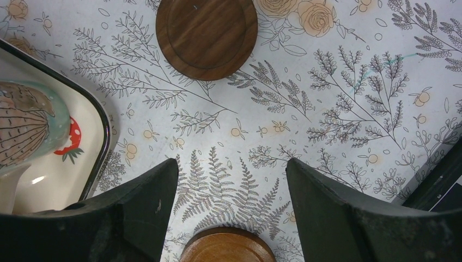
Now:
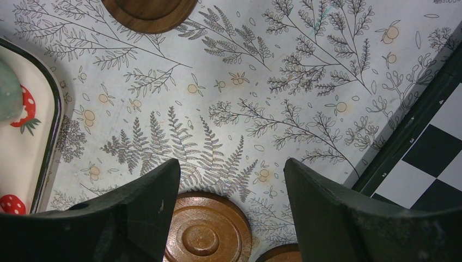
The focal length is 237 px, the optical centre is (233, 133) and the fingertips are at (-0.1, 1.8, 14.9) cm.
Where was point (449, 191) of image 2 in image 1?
out of view
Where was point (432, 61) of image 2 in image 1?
[458, 125]
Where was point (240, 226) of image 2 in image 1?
out of view
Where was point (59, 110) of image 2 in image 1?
[107, 140]
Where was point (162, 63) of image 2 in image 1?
[209, 106]
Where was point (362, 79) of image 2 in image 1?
[393, 136]
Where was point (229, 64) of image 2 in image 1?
[272, 113]
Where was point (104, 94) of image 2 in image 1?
[149, 130]
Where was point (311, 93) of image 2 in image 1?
[346, 144]
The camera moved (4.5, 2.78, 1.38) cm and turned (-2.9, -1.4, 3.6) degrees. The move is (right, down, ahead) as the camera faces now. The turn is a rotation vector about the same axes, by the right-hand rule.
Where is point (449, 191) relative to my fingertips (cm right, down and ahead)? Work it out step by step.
Match in image 1: out of view, so can't triangulate
Depth ≈ 20.1 cm
Right of the camera ≈ 18.7 cm
Down from the camera ≈ 5.0 cm
From the fingertips = (right, down, depth) - fingertips = (18.7, 5.0, 20.1) - (-0.1, 1.8, 14.9) = (18.8, 3.2, 5.2) cm
Between the fingers? no
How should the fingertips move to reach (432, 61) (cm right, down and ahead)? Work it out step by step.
Match in image 1: (458, 125)
Lens distortion: small
Corrected for the turn = (458, 125) rotated by (2.9, 1.4, -3.6) degrees = (469, 98)
Parallax in x = 469 - 432 = 37 px
Pixels from centre = 469 - 233 = 236 px
Depth = (focal length · move right - pixels from centre · move ahead) / parallax = (237 · 4.5 - 236 · 1.38) / 37 = (1066.5 - 325.68) / 37 = 740.82 / 37 = 20.0 cm
Right of the camera ≈ 17.1 cm
Down from the camera ≈ -6.2 cm
From the fingertips = (right, down, depth) - fingertips = (17.1, -6.2, 20.0) - (-0.1, 1.8, 14.9) = (17.2, -8.0, 5.1) cm
Between the fingers? no
